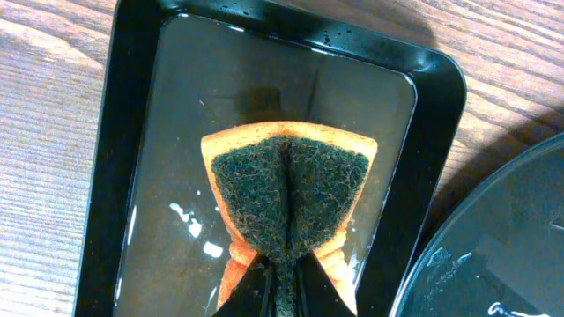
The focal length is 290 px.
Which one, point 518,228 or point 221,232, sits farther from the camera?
point 518,228

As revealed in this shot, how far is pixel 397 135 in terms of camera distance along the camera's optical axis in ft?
0.651

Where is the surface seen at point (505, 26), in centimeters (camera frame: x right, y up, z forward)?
(15.2, 9.1, 19.4)

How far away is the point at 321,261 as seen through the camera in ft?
0.300

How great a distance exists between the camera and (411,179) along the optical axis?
18.7cm

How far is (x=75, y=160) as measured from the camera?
183 millimetres

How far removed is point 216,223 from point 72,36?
0.145 meters

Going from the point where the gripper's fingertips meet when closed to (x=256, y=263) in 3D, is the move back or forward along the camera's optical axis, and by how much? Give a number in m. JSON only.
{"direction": "back", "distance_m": 0.018}

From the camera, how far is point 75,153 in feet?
0.597

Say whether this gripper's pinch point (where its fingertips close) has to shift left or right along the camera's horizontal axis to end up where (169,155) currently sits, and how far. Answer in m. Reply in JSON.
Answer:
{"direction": "left", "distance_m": 0.074}

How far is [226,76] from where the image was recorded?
18.0 centimetres

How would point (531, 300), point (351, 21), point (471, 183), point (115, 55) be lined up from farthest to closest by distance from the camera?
point (531, 300) → point (471, 183) → point (351, 21) → point (115, 55)

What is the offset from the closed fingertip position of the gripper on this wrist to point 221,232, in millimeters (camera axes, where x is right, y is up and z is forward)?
(-43, -17, 105)

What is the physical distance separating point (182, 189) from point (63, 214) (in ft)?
0.267

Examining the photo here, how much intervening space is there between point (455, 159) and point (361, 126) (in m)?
0.078

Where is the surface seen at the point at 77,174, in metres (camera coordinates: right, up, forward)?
(-0.135, -0.010, 0.185)

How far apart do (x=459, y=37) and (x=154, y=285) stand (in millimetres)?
273

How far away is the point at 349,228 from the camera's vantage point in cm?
20.9

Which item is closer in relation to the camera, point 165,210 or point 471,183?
point 165,210

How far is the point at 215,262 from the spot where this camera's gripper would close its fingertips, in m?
0.125

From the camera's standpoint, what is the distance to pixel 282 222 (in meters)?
0.085

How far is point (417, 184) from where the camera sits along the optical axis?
0.594 ft

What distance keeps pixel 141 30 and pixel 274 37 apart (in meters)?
0.075

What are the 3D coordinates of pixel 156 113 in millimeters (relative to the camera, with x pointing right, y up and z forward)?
(-81, 29, 179)

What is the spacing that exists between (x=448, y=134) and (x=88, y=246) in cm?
21.1

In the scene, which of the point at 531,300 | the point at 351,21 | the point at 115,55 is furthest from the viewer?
the point at 531,300
